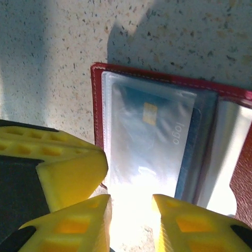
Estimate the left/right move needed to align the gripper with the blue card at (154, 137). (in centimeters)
Right 1.2 cm.

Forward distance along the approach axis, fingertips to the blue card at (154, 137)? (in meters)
0.027 m.

